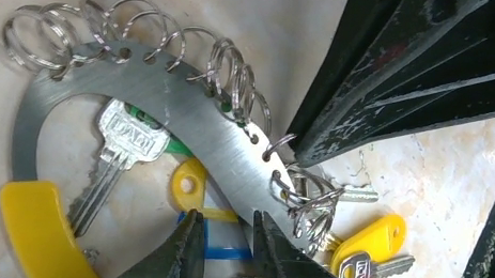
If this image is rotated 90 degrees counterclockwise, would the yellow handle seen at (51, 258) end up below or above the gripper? below
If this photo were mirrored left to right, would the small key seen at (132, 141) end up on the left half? no
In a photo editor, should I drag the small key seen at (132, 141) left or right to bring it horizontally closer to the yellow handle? left
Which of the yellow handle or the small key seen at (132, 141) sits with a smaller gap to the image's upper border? the small key
